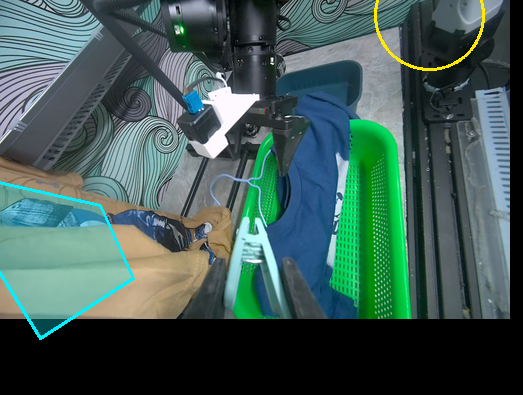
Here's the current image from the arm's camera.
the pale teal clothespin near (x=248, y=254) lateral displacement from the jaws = 0.2 cm left.
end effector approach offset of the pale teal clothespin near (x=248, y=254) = 1.2 cm.
